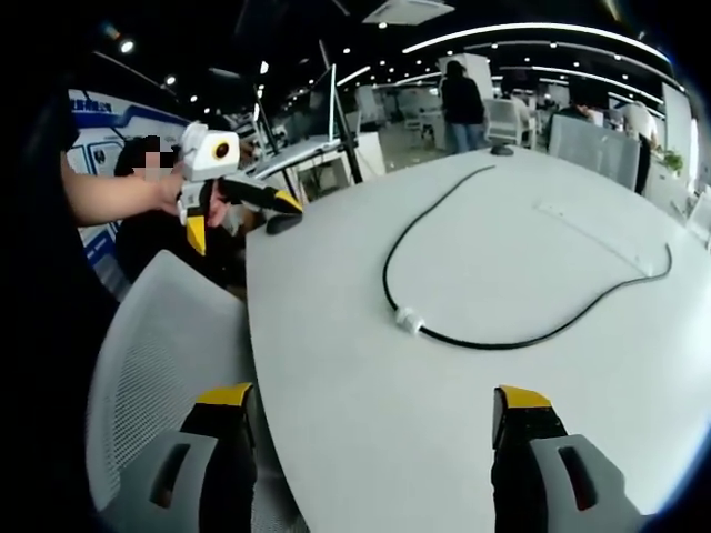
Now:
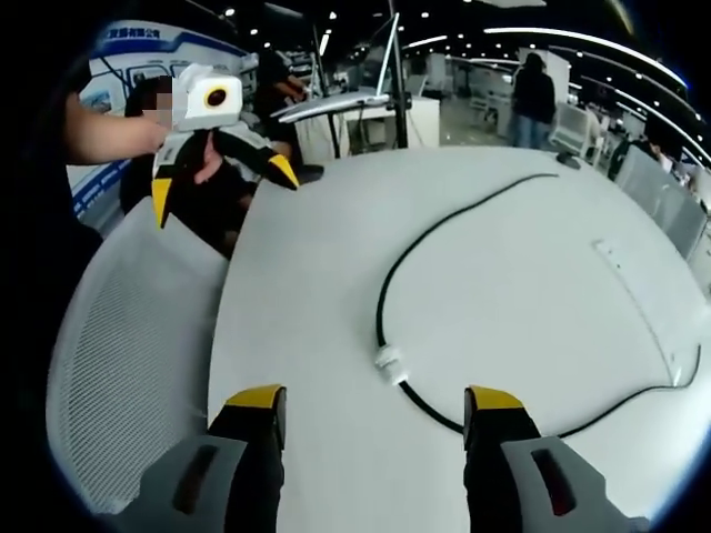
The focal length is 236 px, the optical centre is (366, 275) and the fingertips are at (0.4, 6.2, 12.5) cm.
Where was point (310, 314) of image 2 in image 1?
[332, 308]
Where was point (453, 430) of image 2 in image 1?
[473, 348]
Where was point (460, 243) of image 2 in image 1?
[430, 235]
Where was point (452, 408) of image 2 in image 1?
[465, 334]
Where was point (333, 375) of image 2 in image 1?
[366, 340]
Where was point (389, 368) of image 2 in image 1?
[407, 322]
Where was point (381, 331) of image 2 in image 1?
[392, 300]
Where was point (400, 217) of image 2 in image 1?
[377, 230]
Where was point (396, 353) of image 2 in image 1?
[408, 310]
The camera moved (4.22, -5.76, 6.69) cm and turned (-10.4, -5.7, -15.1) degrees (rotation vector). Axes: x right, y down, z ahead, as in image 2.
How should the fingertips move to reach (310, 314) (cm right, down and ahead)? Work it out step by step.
In image 1: (332, 308)
Lens distortion: small
With the camera's turn undone = (332, 308) rotated by (10.4, 5.7, 15.1) degrees = (354, 259)
Shift in y = 259 - 314 = -55 px
Pixels from centre = 259 - 275 = -16 px
Depth = (focal length * move down - pixels from centre * move ahead) / shift = (236 * (-5.76) - (-16) * 6.69) / (-55) = (-1359.36 - (-107.04)) / (-55) = -1252.32 / (-55) = 22.8 cm
Right of the camera ~ -5.5 cm
Down from the camera ~ 3.9 cm
Offset = (right, down, depth) - fingertips = (-5.5, 3.9, 22.8) - (0.4, 6.2, 12.5) = (-5.9, -2.3, 10.3) cm
Between the fingers? no
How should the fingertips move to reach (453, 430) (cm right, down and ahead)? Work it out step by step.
In image 1: (473, 348)
Lens distortion: too large to triangulate
Estimated depth ~ 14.1 cm
Right of the camera ~ 6.6 cm
Down from the camera ~ 11.7 cm
Offset = (right, down, depth) - fingertips = (6.6, 11.7, 14.1) - (0.4, 6.2, 12.5) = (6.2, 5.5, 1.6) cm
Between the fingers? no
